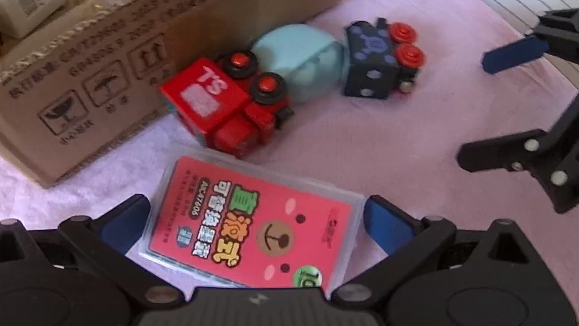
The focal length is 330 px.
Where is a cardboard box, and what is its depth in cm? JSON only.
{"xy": [156, 36], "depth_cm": 14.0}
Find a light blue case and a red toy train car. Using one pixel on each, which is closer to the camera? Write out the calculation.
Light blue case: pixel (301, 67), depth ≈ 17.6 cm
Red toy train car: pixel (227, 106), depth ≈ 15.2 cm
Depths: 15.2 < 17.6
Closer: red toy train car
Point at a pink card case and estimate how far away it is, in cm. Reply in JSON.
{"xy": [257, 232], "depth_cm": 13.1}
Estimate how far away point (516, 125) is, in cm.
18.3
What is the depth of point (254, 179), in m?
0.140
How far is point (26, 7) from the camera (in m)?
0.172
